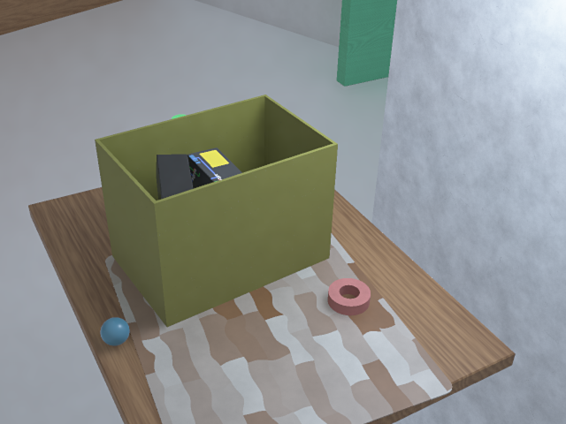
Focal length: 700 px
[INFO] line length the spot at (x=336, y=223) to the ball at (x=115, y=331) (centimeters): 45
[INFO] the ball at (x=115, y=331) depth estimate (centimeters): 98
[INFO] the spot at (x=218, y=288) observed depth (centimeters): 105
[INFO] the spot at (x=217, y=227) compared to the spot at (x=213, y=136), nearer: spot at (x=217, y=227)
